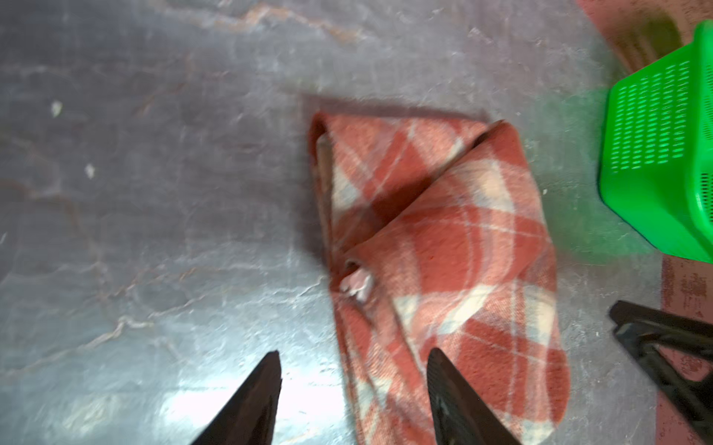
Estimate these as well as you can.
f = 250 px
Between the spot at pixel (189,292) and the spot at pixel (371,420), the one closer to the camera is the spot at pixel (189,292).
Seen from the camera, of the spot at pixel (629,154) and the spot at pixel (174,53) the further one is the spot at pixel (629,154).
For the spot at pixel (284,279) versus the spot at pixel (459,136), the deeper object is the spot at pixel (459,136).
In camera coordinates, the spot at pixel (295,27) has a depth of 17.2 cm.
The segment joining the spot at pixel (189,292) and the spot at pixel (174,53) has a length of 12.5 cm.
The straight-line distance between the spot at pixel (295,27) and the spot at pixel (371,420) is 26.0 cm.
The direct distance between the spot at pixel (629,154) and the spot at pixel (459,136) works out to 33.5 cm.
